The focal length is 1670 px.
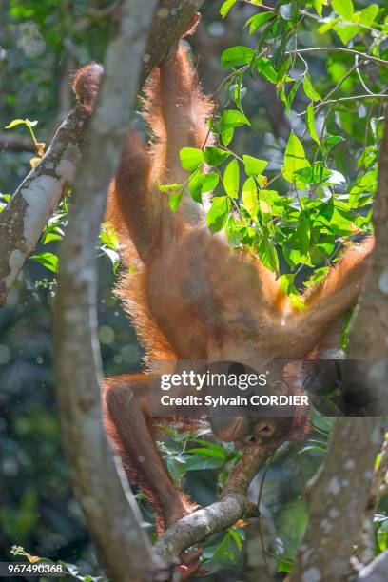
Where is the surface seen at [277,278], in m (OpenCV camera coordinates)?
(0.36, -0.05, 7.17)

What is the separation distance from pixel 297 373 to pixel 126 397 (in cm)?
94

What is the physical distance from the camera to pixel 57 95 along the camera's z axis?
11336mm

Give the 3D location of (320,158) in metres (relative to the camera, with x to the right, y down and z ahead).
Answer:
(0.57, -0.60, 7.55)

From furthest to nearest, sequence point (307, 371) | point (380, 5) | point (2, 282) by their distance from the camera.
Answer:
point (380, 5) > point (307, 371) > point (2, 282)

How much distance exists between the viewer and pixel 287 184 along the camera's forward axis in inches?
426

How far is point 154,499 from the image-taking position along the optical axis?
7746mm

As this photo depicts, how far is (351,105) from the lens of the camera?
9656 mm

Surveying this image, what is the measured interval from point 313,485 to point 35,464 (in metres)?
7.44

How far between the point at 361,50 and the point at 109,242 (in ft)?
6.43

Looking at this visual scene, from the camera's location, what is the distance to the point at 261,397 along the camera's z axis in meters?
7.85

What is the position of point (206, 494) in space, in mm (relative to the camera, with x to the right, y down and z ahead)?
(82, 1305, 10711)

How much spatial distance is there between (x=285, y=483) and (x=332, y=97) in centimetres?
277

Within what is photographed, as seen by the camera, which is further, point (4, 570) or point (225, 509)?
point (4, 570)

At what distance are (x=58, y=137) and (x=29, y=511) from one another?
14.2 ft

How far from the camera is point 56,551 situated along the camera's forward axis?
35.2 feet

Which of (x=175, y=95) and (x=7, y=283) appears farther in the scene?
(x=175, y=95)

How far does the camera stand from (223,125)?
247 inches

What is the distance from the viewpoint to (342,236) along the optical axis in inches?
289

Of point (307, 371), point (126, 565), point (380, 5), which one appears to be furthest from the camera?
point (380, 5)

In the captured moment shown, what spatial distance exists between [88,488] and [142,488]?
442 centimetres

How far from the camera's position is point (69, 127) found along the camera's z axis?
7.01 meters

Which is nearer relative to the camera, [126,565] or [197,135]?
[126,565]
